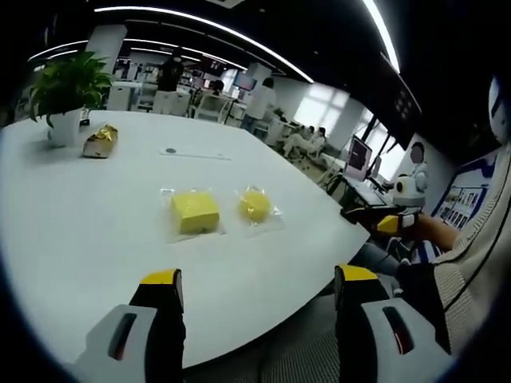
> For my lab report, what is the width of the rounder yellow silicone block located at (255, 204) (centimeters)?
7.9
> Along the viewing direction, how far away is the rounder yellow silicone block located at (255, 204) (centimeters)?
42.1
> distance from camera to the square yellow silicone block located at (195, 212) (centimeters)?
30.4
